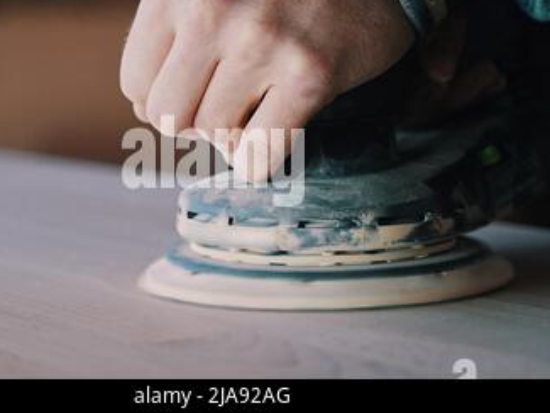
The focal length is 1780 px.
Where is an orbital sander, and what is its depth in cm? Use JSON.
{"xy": [369, 209], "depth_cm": 71.2}
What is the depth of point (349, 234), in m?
0.712
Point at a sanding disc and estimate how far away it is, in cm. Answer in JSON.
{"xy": [325, 280], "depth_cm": 71.7}
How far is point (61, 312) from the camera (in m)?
0.727
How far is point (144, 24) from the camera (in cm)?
70.5
